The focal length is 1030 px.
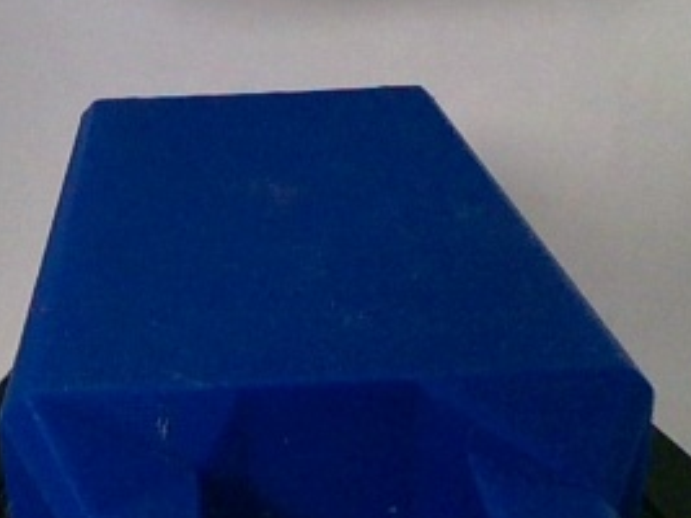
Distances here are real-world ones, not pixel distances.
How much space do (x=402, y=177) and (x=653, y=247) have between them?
0.166 meters

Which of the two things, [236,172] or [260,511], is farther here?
[236,172]

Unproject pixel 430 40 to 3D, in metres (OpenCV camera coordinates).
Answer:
(0.018, -0.048, 0.228)

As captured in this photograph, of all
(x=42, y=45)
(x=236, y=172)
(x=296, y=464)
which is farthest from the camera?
(x=42, y=45)

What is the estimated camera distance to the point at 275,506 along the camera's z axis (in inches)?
2.88

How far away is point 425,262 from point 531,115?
15.9 centimetres

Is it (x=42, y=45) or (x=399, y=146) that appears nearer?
(x=399, y=146)

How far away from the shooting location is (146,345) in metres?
0.074

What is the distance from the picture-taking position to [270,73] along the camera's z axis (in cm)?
22.0

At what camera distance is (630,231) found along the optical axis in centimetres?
25.2

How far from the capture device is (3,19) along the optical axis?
0.202 m

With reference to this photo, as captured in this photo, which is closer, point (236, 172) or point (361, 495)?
point (361, 495)

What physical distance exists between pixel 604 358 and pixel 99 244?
4.1 centimetres

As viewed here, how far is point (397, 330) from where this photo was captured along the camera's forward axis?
77 mm

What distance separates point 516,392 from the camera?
0.241 ft

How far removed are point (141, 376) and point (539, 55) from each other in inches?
7.17

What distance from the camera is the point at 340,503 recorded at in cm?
7.4

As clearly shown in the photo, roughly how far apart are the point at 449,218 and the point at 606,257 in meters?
0.166

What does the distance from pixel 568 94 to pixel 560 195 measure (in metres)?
0.023

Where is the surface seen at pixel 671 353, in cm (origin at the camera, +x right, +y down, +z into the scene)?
(7.7, 2.2, 26.3)

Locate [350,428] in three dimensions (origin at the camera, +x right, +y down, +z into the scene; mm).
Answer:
(0, 11, 72)

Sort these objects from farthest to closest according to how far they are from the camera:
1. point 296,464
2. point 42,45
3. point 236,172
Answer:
point 42,45 → point 236,172 → point 296,464

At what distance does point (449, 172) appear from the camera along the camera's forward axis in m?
0.104
